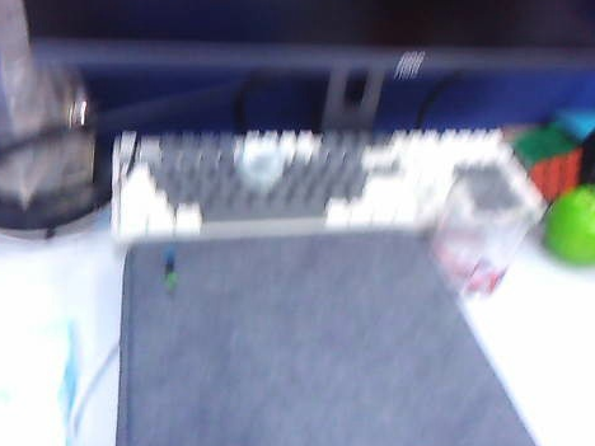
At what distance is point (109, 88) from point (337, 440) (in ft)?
1.375

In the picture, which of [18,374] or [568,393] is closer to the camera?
[18,374]

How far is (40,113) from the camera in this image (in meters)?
0.501

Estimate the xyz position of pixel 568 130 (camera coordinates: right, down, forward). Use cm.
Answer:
(35.0, -12.0, 74.2)

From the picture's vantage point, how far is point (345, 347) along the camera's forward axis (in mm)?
431

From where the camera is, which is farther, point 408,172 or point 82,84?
point 408,172

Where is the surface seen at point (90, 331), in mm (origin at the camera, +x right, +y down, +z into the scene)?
(-160, 84, 453)

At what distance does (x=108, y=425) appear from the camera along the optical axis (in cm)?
38.7

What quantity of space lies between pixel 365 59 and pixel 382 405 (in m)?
0.294

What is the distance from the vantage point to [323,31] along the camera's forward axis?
0.483m

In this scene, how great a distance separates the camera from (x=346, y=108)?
64.3 cm

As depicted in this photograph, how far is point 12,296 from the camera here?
1.555 feet

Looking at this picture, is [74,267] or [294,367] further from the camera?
[74,267]

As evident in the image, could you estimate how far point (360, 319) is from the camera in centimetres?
45.5

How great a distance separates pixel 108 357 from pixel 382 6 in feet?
1.158

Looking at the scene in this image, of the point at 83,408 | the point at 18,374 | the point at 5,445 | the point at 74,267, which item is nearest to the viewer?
the point at 5,445

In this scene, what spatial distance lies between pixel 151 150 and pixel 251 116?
0.429 feet

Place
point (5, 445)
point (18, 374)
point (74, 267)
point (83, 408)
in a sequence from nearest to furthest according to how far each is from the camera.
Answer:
1. point (5, 445)
2. point (18, 374)
3. point (83, 408)
4. point (74, 267)

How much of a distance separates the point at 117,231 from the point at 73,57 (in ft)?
0.483

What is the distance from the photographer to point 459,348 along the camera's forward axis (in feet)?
1.452

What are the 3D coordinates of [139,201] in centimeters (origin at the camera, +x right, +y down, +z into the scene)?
(-14.4, -1.9, 53.7)

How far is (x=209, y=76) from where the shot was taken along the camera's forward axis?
622 mm

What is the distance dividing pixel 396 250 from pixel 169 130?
0.289 m
